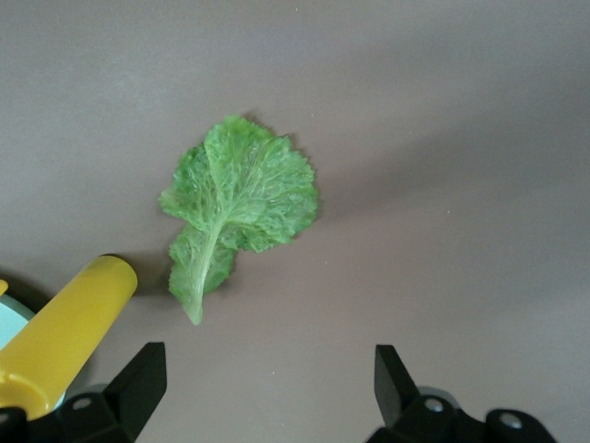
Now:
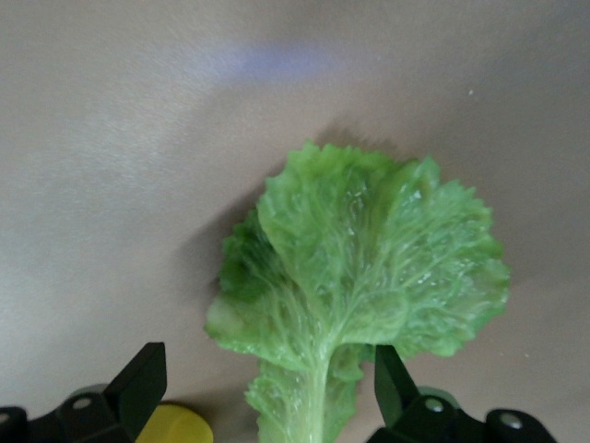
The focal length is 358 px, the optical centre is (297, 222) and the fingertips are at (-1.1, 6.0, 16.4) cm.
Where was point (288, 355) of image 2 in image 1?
[200, 221]
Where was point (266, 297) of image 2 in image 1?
[196, 192]
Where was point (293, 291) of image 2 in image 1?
[211, 191]
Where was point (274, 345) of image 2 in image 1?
[194, 214]
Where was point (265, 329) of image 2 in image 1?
[191, 207]
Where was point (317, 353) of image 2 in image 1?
[215, 224]
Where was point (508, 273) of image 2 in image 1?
[316, 206]
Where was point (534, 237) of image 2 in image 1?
[332, 192]
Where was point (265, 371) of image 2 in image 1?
[185, 231]
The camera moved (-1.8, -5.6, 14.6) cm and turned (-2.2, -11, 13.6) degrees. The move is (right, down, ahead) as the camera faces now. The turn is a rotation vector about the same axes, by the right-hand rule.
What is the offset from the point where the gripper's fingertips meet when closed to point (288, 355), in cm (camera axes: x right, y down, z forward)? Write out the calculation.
Match in image 1: (200, 221)
Lens distortion: small
Corrected for the turn = (200, 221) rotated by (2.2, 11, -13.6) degrees = (271, 222)
Disparity in y = 222 − 355 = -133 px
Pixels from centre = 222 − 222 = 0 px
Depth = (focal length × move down − pixels from centre × move ahead) ÷ disparity = (358 × (-5.6) − 0 × 14.6) ÷ (-133) = (-2004.8 − 0) ÷ (-133) = -2004.8 ÷ (-133) = 15.1 cm
Right of the camera = (x − centre x) × depth ÷ focal length = (288 − 297) × 15.1 ÷ 358 = -0.4 cm
Down from the camera = (y − centre y) × depth ÷ focal length = (355 − 222) × 15.1 ÷ 358 = 5.6 cm
Offset = (right, down, depth) − fingertips = (-0.4, 5.6, 15.1) − (-1.1, 6.0, 16.4) = (0.7, -0.4, -1.3) cm
Between the fingers? yes
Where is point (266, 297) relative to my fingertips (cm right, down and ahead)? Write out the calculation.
Match in image 1: (196, 192)
Lens distortion: small
Corrected for the turn = (196, 192) rotated by (2.2, 11, -13.6) degrees = (261, 195)
Disparity in y = 195 − 297 = -102 px
Pixels from centre = 195 − 222 = -27 px
Depth = (focal length × move down − pixels from centre × move ahead) ÷ disparity = (358 × (-5.6) − (-27) × 14.6) ÷ (-102) = (-2004.8 − (-394.2)) ÷ (-102) = -1610.6 ÷ (-102) = 15.8 cm
Right of the camera = (x − centre x) × depth ÷ focal length = (266 − 297) × 15.8 ÷ 358 = -1.4 cm
Down from the camera = (y − centre y) × depth ÷ focal length = (297 − 222) × 15.8 ÷ 358 = 3.3 cm
Offset = (right, down, depth) − fingertips = (-1.4, 3.3, 15.8) − (-1.1, 6.0, 16.4) = (-0.3, -2.7, -0.6) cm
Between the fingers? no
